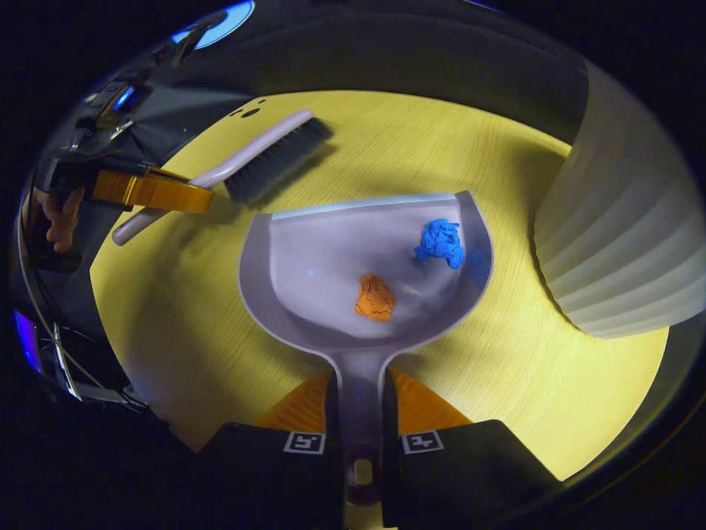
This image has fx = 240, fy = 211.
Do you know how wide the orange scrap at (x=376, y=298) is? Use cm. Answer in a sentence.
The orange scrap at (x=376, y=298) has a width of 2.8 cm.
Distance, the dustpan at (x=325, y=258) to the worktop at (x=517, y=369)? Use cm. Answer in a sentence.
Taking depth into account, the dustpan and the worktop are 18.6 cm apart.
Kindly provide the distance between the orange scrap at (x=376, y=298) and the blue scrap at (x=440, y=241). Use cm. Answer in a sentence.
The Euclidean distance from the orange scrap at (x=376, y=298) to the blue scrap at (x=440, y=241) measures 6.9 cm.
